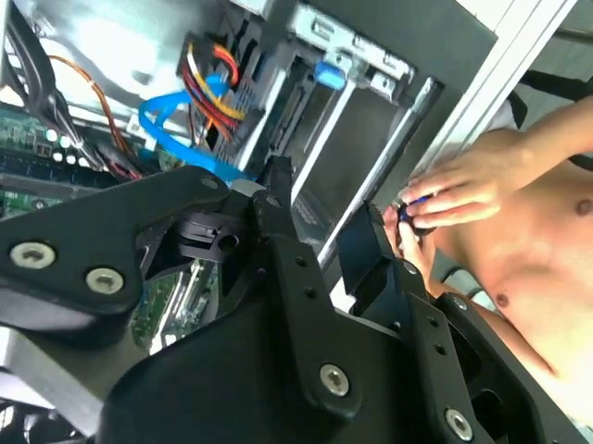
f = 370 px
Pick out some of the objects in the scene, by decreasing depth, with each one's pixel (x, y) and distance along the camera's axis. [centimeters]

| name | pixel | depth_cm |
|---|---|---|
| green circuit board | [147, 315] | 39.0 |
| green circuit board | [13, 203] | 30.9 |
| open metal computer case | [356, 94] | 28.9 |
| green circuit board | [19, 130] | 27.8 |
| blue flat cable | [167, 104] | 21.4 |
| black cable bundle | [40, 95] | 18.8 |
| multicolored wire bundle | [224, 117] | 16.9 |

